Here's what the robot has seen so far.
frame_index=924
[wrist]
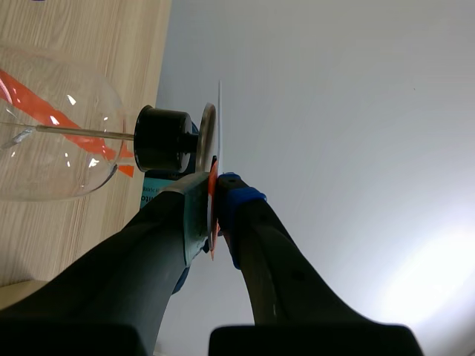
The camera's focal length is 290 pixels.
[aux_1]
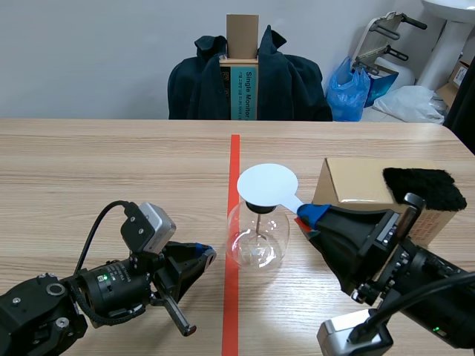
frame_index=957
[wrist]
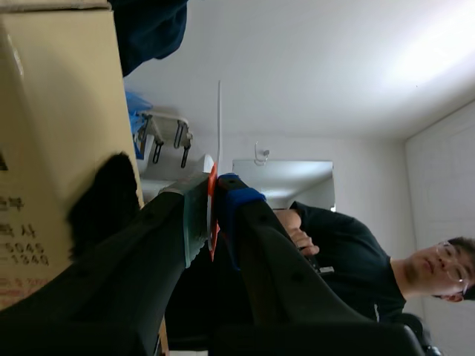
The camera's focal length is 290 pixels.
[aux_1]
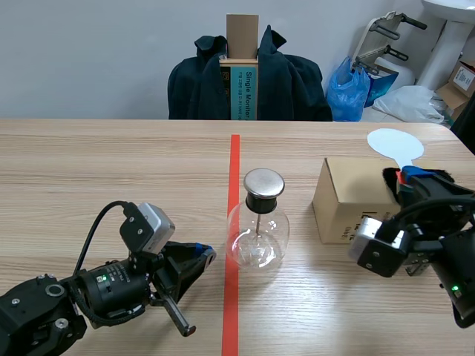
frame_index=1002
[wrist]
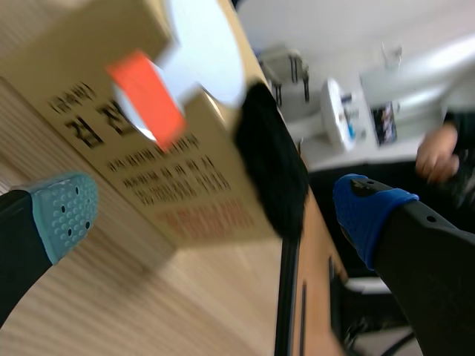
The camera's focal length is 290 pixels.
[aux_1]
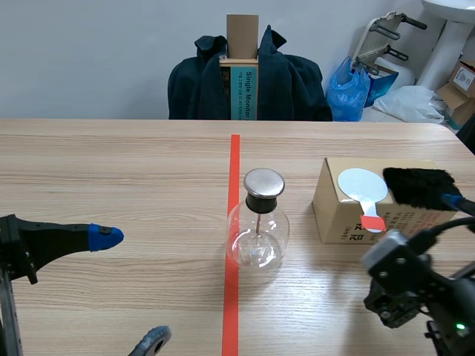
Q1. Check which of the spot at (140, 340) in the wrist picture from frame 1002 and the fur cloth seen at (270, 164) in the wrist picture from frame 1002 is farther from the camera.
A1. the spot at (140, 340) in the wrist picture from frame 1002

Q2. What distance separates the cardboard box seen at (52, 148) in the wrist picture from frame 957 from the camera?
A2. 12.2 cm

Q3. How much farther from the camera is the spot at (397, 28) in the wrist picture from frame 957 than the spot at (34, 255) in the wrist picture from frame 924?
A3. 96.4 cm

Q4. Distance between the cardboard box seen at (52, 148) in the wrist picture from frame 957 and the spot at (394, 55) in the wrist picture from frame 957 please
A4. 164.0 cm

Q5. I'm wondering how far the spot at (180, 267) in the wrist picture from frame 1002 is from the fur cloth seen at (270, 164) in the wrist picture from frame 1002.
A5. 15.5 cm

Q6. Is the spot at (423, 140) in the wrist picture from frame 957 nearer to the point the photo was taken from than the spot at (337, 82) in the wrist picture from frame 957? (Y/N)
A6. N

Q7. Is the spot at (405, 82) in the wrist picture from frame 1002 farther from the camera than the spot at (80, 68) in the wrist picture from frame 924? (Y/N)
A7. Y

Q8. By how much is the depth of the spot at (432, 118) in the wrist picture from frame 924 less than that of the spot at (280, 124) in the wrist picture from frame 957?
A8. 134.3 cm

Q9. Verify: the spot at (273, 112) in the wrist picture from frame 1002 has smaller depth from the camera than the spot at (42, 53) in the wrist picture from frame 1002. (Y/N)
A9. N

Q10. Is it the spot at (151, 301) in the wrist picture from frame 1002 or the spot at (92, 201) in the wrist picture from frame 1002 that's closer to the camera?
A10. the spot at (92, 201) in the wrist picture from frame 1002

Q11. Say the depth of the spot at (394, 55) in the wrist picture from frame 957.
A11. 141.1 cm

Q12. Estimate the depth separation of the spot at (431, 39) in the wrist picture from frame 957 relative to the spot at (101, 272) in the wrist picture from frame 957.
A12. 122.1 cm

